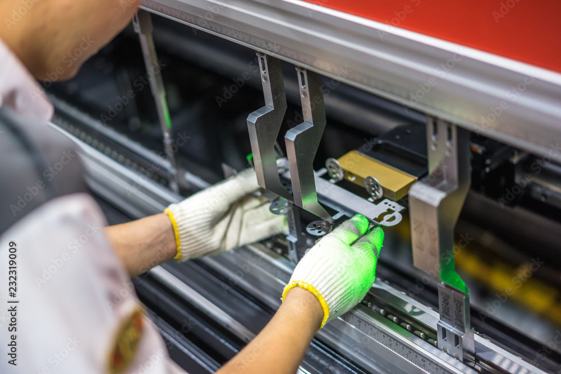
**Question:** I'm curious how wide the curved metal bracket at (307,144) is.
**Answer:** around 0.05 metres

**Question:** Can u tell how long the yellow glove cuff at (175,233) is
**Answer:** around 0.09 metres

**Question:** For my lab report, what is the width of the white work glove at (222,218)?
**Answer:** around 0.11 metres

**Question:** What's farther from the viewpoint: the curved metal bracket at (307,144) or the white work glove at (222,218)?
**Answer:** the white work glove

**Question:** Can you measure the curved metal bracket at (307,144) to the gold colored metal block at (378,171)?
**Answer:** around 0.14 metres

